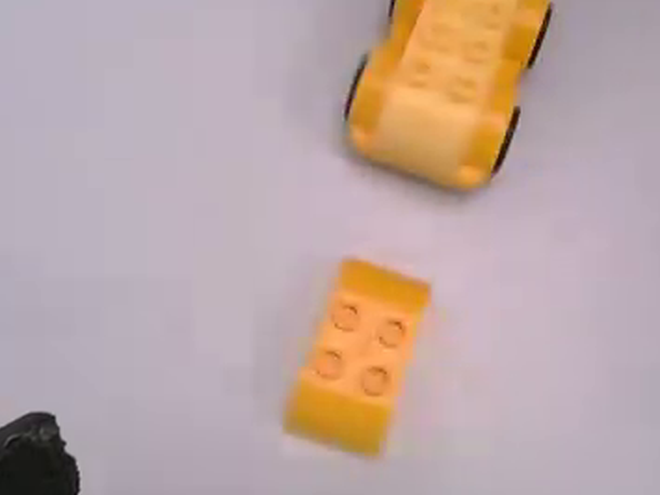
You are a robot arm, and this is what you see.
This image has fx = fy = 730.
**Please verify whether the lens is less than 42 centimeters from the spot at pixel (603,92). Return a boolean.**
True

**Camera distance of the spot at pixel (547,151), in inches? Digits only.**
11.2

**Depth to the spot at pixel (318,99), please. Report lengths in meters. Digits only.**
0.296

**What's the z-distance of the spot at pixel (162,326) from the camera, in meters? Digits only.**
0.273

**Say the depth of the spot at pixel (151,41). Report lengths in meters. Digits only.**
0.308

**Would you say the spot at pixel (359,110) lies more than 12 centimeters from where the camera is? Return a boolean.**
True

